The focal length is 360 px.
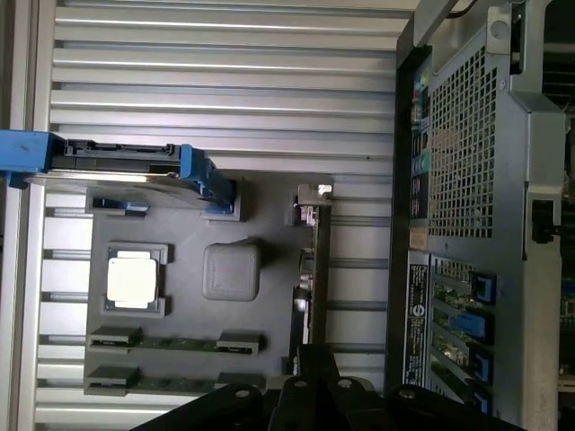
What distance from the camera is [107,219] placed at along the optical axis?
0.315m

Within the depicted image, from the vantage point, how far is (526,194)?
0.534 feet

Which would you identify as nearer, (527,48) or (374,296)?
(527,48)

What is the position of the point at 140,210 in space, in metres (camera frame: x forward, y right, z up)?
(0.313, -0.130, 0.008)

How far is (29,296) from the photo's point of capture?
0.320 metres

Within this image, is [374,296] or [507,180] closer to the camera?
[507,180]

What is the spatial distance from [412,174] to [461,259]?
10.6 cm

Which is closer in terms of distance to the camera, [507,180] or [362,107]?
[507,180]

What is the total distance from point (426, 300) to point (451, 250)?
88mm

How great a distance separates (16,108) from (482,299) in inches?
16.10

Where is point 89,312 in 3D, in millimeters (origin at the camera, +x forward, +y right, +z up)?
(312, -176, -82)

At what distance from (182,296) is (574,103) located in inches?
15.35

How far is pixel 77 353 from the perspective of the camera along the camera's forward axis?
319mm

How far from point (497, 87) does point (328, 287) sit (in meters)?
0.205

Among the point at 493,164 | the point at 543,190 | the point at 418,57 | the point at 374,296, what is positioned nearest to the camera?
the point at 543,190

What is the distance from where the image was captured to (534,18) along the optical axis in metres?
0.178

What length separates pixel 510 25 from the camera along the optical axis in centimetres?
17.8

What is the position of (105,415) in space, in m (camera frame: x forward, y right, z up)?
(0.321, -0.166, -0.180)

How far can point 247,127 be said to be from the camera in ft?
1.069

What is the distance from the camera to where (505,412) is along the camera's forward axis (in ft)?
0.562

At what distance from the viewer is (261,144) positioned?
0.326 m

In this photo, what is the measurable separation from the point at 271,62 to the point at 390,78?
4.37 inches

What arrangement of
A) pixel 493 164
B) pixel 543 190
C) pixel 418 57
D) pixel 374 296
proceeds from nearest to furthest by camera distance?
pixel 543 190 < pixel 493 164 < pixel 418 57 < pixel 374 296
